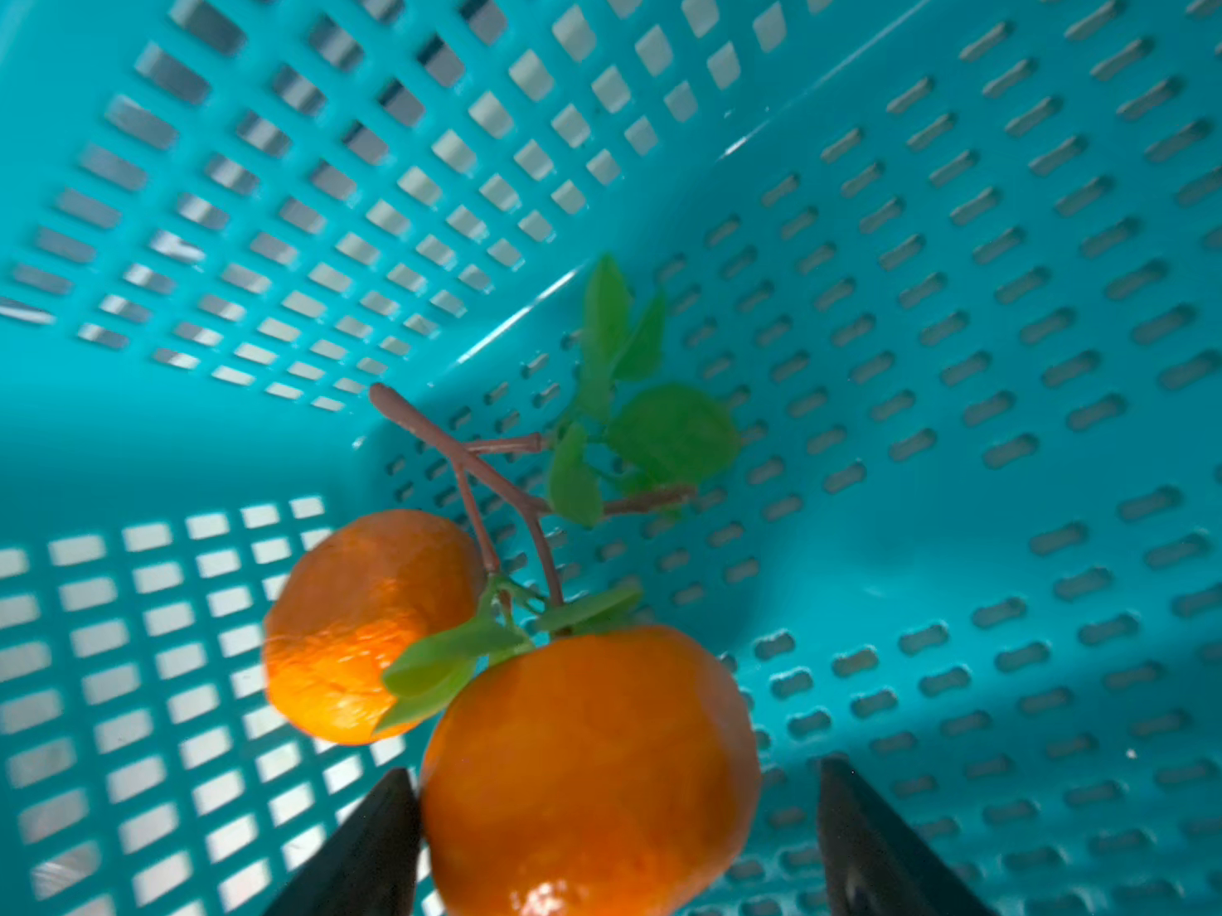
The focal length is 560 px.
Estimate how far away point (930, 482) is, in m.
0.12
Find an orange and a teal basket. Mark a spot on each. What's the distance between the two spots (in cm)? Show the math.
Orange: pixel (592, 773), depth: about 8.1 cm
Teal basket: pixel (996, 200), depth: about 11.7 cm
Gap in the image plane: about 12.6 cm
Depth gap = 11.7 - 8.1 = 3.6 cm
Total distance = sqrt(gap in the image plane^2 + depth gap^2) = sqrt(12.6^2 + 3.6^2) = 13.1 cm
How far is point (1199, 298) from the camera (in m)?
0.10
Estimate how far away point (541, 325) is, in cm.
16.3
